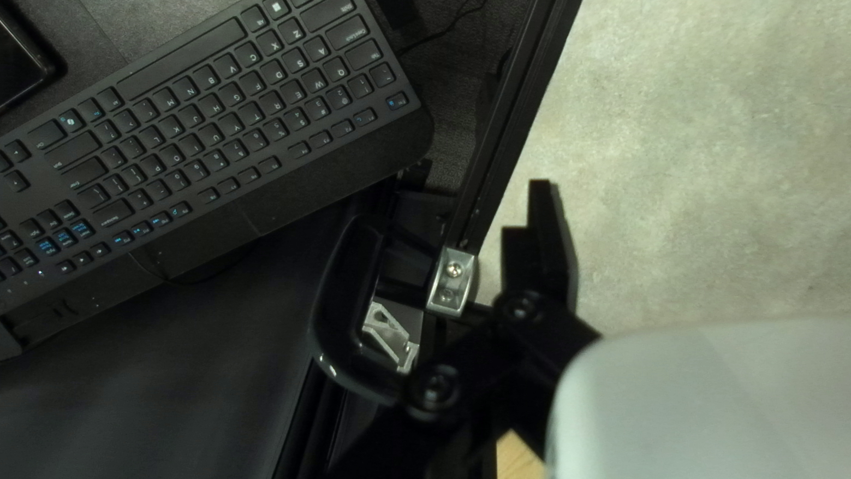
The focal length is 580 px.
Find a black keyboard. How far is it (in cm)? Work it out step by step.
Location: (265, 88)
Endpoints: (120, 70), (202, 215)
Span in the image = √((202 - 120)² + (215 - 70)²) = 167 px
Actual span ≈ 12.5 cm
Distance from the camera = focal length · actual span / span in the image = 580 · 12.5 / 167 = 43.4 cm
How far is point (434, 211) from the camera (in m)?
1.27
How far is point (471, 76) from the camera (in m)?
1.19
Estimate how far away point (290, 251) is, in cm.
96.6
